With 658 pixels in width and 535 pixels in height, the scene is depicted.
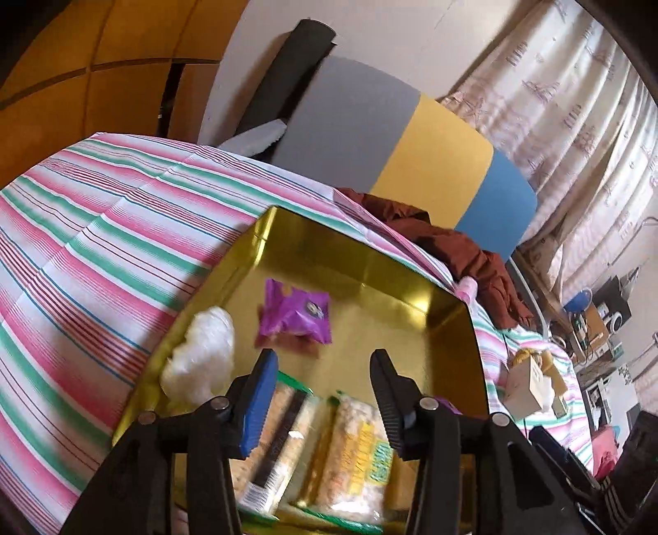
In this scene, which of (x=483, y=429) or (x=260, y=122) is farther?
(x=260, y=122)

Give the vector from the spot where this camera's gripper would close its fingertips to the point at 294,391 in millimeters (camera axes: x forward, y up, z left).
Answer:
(35, -38, 20)

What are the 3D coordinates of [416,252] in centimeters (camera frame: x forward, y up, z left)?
(40.6, 5.9, -15.8)

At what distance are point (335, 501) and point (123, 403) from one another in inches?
6.29

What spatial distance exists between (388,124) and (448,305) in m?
0.738

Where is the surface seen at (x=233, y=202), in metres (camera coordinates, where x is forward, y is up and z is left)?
(0.318, 0.117, 0.124)

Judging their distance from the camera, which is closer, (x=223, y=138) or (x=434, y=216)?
(x=434, y=216)

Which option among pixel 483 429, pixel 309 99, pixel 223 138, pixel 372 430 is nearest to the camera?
pixel 483 429

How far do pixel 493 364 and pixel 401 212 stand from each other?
0.409 metres

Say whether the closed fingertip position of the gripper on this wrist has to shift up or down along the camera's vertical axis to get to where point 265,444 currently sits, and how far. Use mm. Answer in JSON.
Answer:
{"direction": "down", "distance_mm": 63}

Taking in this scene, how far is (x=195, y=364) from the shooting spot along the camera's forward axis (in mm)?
137

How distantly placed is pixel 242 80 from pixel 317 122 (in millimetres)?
544

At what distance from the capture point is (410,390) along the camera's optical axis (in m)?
0.083

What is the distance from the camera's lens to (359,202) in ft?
2.123

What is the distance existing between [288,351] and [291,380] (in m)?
0.042

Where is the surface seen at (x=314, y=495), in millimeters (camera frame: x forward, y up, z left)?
(127, -138, 6)

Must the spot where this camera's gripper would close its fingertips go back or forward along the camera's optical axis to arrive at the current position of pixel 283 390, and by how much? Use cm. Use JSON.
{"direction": "forward", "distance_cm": 3.3}

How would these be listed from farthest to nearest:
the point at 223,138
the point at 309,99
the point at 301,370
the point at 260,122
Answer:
the point at 223,138 > the point at 260,122 > the point at 309,99 > the point at 301,370

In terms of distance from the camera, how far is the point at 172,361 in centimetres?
13.2

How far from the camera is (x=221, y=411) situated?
0.230 ft

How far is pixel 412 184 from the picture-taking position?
0.837 meters

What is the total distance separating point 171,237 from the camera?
0.237 metres

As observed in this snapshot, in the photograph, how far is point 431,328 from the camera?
31.6 centimetres

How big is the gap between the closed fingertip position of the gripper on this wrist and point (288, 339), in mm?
95

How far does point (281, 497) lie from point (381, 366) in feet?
0.407

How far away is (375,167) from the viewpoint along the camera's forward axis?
816mm

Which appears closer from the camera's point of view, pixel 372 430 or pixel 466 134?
pixel 372 430
